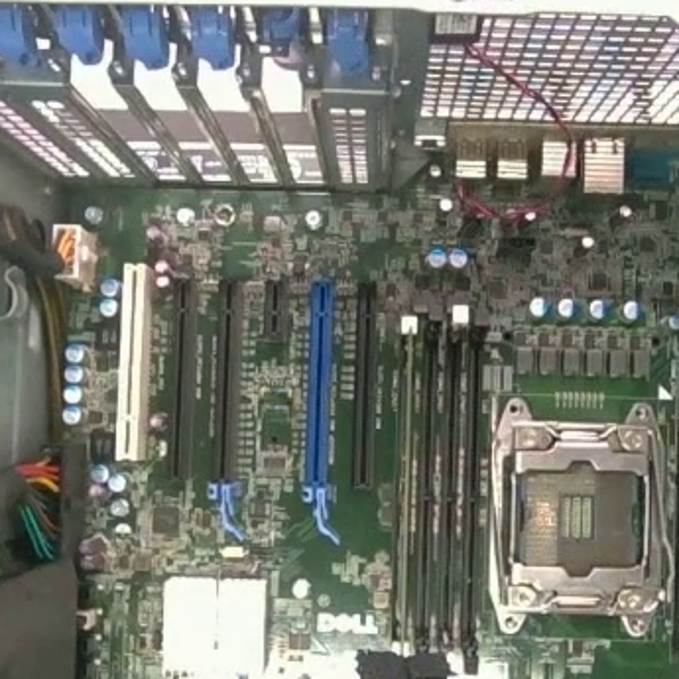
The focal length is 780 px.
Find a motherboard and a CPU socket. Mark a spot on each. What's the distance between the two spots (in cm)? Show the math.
Motherboard: at (404, 422), depth ≈ 34.4 cm
CPU socket: at (579, 544), depth ≈ 34.0 cm
Offset in the image plane ≈ 9.4 cm
Depth offset = 34.4 - 34.0 = 0.4 cm
Straight-line distance = √(offset in the image plane² + depth offset²) = √(9.4² + 0.4²) = 9.4 cm
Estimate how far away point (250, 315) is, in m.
0.349
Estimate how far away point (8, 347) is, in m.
0.312
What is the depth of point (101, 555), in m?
0.344
